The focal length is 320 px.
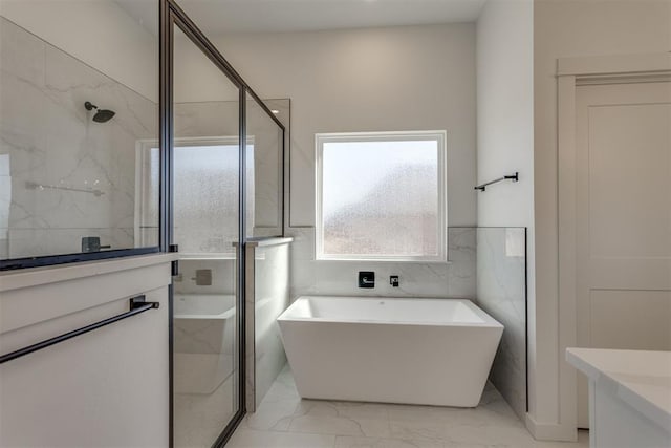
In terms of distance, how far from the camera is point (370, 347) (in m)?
1.94

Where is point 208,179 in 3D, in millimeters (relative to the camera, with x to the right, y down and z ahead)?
(-640, -221, 1582)

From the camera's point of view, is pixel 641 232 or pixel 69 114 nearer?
pixel 69 114

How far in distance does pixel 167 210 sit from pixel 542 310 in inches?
77.3

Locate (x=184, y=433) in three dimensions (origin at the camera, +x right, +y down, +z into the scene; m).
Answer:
(-0.64, 0.88, 1.32)

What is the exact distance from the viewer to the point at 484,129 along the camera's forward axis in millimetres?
2500

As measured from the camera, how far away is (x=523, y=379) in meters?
1.88

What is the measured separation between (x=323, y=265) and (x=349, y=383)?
1.01m

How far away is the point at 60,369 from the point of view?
78 cm

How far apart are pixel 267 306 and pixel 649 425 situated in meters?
1.97

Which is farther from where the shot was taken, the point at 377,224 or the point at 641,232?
the point at 377,224

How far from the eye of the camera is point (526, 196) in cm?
184

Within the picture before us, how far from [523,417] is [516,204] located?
1274 mm

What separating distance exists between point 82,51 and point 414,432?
2.32 metres

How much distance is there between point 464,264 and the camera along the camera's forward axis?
2.66m

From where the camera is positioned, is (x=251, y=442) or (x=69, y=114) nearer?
(x=69, y=114)

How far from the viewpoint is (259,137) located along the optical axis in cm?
225

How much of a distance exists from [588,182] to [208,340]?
88.1 inches

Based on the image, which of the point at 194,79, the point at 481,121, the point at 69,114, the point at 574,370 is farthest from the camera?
the point at 481,121

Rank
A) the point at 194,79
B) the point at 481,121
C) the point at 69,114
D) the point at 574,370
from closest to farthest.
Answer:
the point at 69,114, the point at 194,79, the point at 574,370, the point at 481,121

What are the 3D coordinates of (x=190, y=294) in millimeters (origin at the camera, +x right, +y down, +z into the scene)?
(-648, 314, 1406)

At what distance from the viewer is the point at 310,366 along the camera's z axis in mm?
2010

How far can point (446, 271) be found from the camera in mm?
2674
